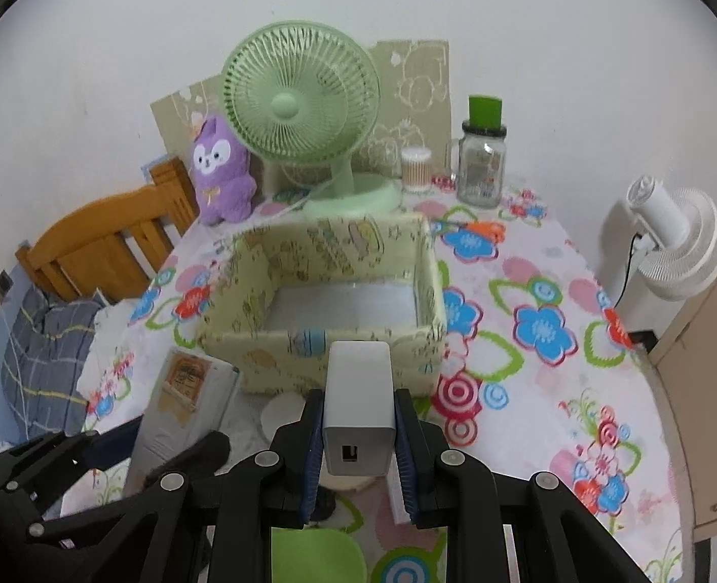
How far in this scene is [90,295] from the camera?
800 millimetres

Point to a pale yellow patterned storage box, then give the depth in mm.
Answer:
[321,298], 362 mm

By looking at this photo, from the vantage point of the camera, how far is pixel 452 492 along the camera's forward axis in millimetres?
64

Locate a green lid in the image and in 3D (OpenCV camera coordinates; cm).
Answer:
[485,112], at (18.5, -27.0, 38.2)

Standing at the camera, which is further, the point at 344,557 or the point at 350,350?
the point at 344,557

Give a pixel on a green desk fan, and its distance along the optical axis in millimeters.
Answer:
(305, 125), 344 millimeters

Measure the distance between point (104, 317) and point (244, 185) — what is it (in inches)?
18.38

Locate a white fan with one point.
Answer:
(675, 242)

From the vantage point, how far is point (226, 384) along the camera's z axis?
14.0 centimetres

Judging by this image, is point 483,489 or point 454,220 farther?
point 454,220

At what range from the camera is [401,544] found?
0.587 feet

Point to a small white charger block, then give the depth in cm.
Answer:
[359,404], 10.9 cm

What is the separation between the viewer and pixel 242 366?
0.24 meters

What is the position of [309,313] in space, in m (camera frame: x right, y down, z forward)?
(-0.055, 0.024, 0.349)

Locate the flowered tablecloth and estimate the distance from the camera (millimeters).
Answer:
(538, 278), 359 millimeters

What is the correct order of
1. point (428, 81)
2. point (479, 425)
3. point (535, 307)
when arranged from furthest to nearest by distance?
1. point (428, 81)
2. point (535, 307)
3. point (479, 425)

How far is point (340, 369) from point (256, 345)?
0.12 m

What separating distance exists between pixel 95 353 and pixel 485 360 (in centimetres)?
67.2

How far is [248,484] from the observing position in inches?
2.42

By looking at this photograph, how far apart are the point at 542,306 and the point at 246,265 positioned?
34.0 cm

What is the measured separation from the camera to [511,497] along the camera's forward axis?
0.06 meters

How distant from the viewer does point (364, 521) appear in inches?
7.73

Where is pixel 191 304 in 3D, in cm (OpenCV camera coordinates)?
(-24.4, 1.5, 41.1)
